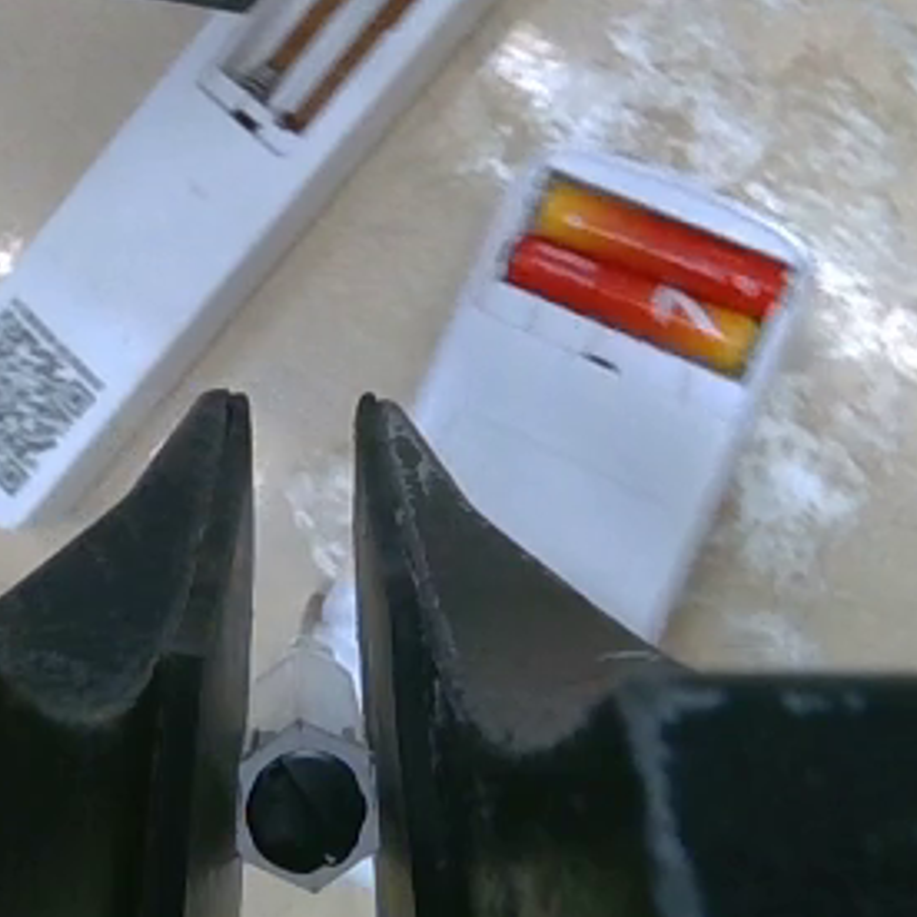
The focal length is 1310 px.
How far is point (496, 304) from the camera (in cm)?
22.9
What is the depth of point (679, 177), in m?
0.233
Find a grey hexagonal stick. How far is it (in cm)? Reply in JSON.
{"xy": [313, 792], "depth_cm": 10.8}
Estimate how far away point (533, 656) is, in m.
0.076
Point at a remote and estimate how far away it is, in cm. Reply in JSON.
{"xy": [599, 450], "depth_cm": 22.0}
